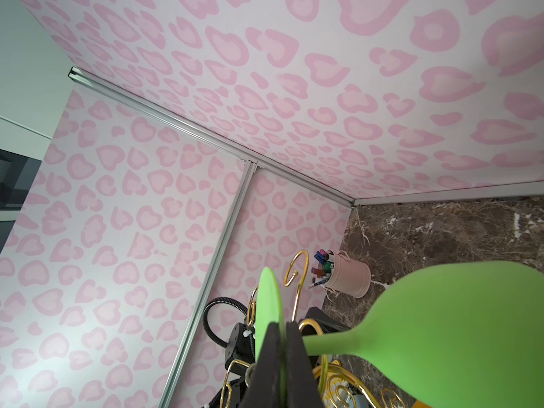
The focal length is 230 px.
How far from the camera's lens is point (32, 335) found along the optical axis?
0.662 m

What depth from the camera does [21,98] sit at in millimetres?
1704

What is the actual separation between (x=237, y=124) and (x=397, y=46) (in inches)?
17.48

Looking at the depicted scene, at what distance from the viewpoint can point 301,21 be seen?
0.273 meters

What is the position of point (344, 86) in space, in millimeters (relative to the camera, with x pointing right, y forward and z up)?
(110, 341, 166)

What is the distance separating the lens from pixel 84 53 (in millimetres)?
580

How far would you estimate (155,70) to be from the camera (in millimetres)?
529

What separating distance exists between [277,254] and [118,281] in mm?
501

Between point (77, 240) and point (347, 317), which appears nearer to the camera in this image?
point (347, 317)

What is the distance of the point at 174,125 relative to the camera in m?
0.725

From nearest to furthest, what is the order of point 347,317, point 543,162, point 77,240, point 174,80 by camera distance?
point 543,162, point 174,80, point 347,317, point 77,240

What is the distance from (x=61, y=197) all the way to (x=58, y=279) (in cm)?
22.2

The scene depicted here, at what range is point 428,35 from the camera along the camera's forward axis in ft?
0.741

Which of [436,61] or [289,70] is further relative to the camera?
[289,70]

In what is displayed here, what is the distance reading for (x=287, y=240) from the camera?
825 millimetres

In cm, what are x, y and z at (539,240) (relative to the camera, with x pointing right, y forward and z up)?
(38.1, 31.0, -4.9)

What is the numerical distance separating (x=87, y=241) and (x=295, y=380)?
84.0cm

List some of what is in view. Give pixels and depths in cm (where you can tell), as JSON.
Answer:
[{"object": "pink pen cup", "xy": [346, 279], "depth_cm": 58.4}, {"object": "bowl", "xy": [486, 336]}]
